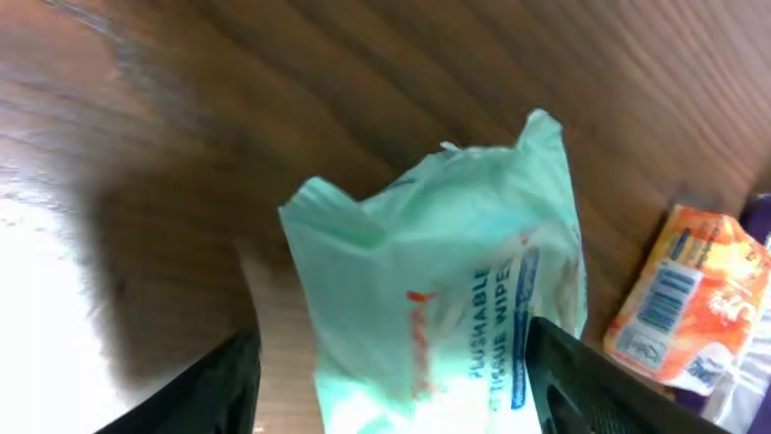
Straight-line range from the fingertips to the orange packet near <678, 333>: 13.7cm.
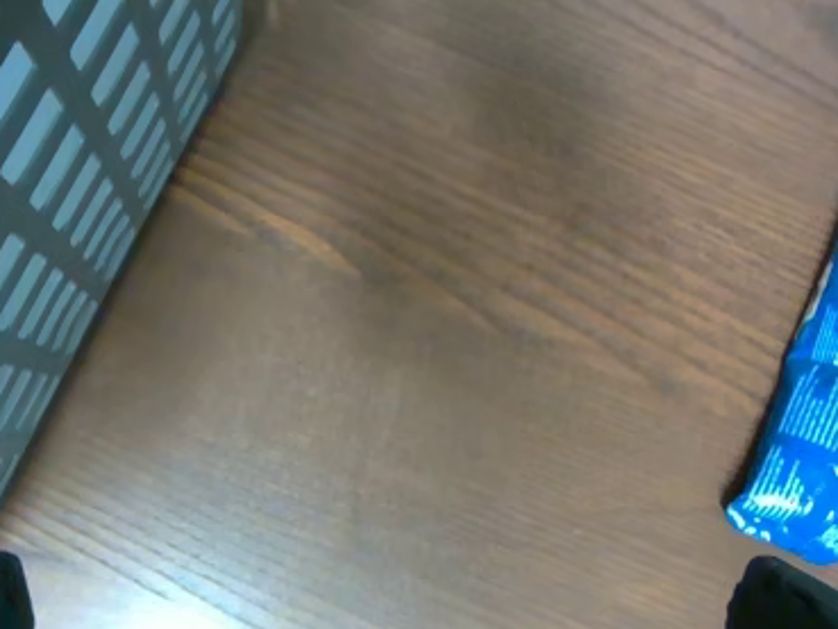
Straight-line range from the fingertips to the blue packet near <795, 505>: 34.3cm.
